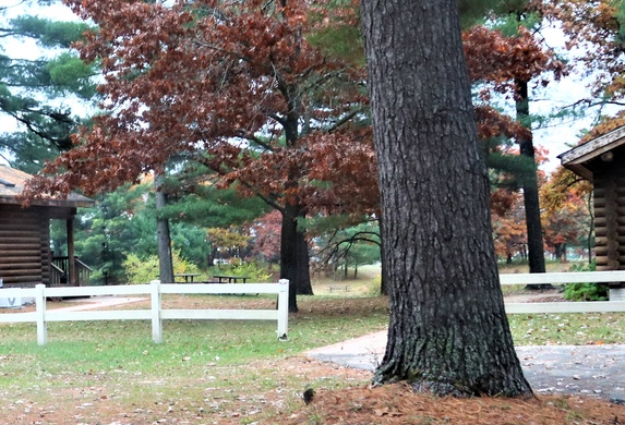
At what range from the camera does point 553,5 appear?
28.2m

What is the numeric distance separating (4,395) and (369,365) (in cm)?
417

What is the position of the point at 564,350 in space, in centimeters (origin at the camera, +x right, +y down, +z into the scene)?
(316, 173, 1242)

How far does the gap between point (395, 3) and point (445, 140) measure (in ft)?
3.70

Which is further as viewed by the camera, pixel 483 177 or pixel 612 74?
pixel 612 74

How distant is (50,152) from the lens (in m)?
37.9

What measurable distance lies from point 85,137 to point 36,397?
11207mm

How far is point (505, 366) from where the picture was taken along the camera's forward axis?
7.25 metres

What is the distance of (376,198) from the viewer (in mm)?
19894

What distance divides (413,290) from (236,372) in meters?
4.93

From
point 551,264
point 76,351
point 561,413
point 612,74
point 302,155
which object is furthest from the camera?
point 551,264

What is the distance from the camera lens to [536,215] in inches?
1133

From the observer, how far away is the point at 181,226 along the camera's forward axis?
1677 inches

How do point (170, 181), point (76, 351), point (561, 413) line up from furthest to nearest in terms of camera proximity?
point (170, 181)
point (76, 351)
point (561, 413)

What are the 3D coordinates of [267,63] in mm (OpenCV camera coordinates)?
(-925, -3086, 19612)

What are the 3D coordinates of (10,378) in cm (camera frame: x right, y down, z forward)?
(-380, 210, 1184)

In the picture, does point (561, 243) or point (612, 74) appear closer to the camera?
point (612, 74)

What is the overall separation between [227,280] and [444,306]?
28450 millimetres

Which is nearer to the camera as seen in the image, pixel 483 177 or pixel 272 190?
pixel 483 177

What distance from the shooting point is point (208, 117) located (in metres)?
19.1

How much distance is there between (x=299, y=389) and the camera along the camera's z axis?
960cm

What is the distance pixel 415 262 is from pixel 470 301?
0.49m

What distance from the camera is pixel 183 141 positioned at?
64.1 ft
